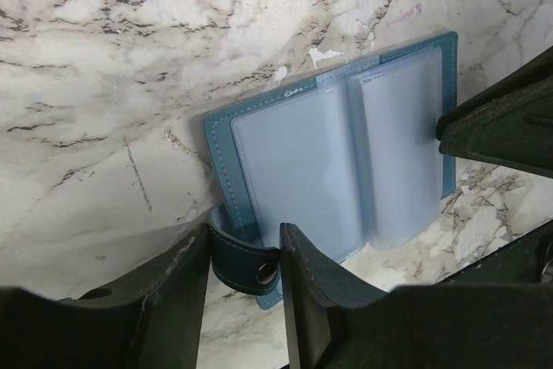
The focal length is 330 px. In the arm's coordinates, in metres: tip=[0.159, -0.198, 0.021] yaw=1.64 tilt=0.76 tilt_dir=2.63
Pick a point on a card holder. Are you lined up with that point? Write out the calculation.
Card holder: pixel (330, 165)
Going straight down, the gripper lands at: (246, 230)
Gap right in the image: about 0.048 m
Gap up in the image: about 0.025 m
Image right, in the arm's axes = (cos(yaw), sin(yaw)) = (cos(1.64), sin(1.64)) = (-0.069, 0.998)
Image up, in the arm's axes = (-sin(yaw), cos(yaw)) = (-0.998, -0.069)
Move = gap right * image right + gap up * image up = 0.048 * (-0.069, 0.998) + 0.025 * (-0.998, -0.069) = (-0.028, 0.046) m
Goal = tip + move = (0.159, -0.198) + (-0.028, 0.046) = (0.131, -0.152) m
Length of the move = sqrt((-0.028)^2 + 0.046^2) = 0.054 m
Lined up (within 0.02 m)? 0.054 >= 0.02, so no
